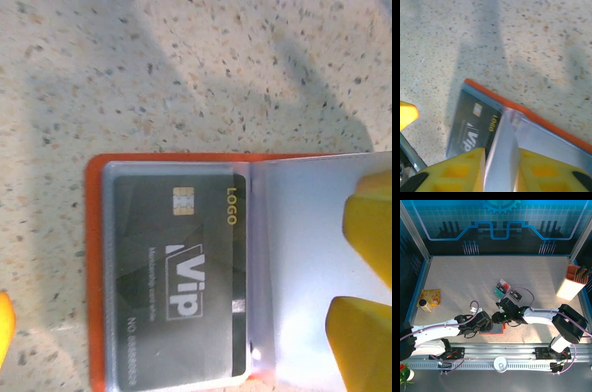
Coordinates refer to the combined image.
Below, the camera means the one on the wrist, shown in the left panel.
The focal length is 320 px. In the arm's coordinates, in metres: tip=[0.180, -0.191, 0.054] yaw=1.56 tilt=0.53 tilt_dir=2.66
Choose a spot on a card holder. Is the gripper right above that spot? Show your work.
Card holder: at (95, 245)
Spot straight below the gripper: (148, 282)
Offset right in the image ≈ -0.020 m
Offset up in the image ≈ 0.014 m
Image right, in the arm's axes = (cos(yaw), sin(yaw)) = (cos(1.56), sin(1.56)) = (0.011, 1.000)
Image up, in the arm's axes = (-sin(yaw), cos(yaw)) = (-1.000, 0.011)
Move = offset right × image right + offset up × image up = -0.020 × (0.011, 1.000) + 0.014 × (-1.000, 0.011) = (-0.014, -0.020) m
Goal = tip + move = (0.180, -0.191) + (-0.014, -0.020) = (0.166, -0.211) m
Distance to move = √((-0.014)² + (-0.020)²) = 0.024 m
Lined up (within 0.02 m)? 0.024 ≥ 0.02, so no
